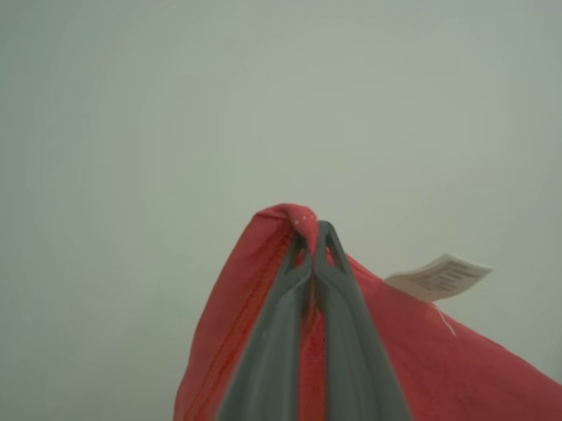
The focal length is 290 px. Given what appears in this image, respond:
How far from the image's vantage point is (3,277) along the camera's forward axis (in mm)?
231

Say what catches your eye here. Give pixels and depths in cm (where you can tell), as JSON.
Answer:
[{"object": "plain pale wall", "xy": [110, 116], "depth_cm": 26.2}, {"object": "white care label", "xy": [438, 276]}]

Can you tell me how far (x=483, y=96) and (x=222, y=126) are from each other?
16.85 inches

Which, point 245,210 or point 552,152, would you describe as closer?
point 245,210

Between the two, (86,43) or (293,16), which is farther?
(293,16)

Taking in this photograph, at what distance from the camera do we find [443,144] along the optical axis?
418 millimetres

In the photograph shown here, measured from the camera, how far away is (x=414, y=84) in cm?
41.0

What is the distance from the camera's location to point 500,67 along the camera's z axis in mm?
442

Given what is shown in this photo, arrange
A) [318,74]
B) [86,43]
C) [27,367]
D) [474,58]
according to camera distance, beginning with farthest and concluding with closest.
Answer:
[474,58]
[318,74]
[86,43]
[27,367]

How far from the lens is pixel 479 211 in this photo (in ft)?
1.430

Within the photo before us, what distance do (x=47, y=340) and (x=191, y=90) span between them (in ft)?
0.816

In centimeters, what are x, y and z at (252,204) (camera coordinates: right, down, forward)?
(-2.9, -0.6, 29.7)

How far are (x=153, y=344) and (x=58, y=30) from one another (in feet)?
0.962

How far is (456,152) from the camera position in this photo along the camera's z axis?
1.389ft

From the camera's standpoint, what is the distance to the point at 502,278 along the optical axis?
0.472 meters

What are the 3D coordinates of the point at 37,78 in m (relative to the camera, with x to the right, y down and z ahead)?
(-0.208, -0.114, 0.256)

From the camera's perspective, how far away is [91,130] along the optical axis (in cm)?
25.7

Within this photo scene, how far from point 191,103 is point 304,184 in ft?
0.461
